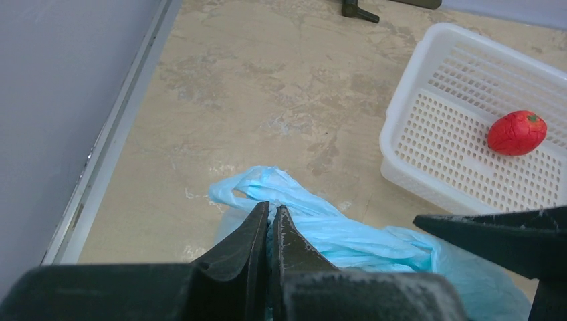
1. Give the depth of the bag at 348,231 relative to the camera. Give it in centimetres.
15.9
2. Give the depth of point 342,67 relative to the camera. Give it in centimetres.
50.1
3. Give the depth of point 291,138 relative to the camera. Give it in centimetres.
43.6
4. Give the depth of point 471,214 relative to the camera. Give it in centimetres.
35.2
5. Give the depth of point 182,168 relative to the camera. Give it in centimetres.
40.0
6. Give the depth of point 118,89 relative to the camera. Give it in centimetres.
46.4
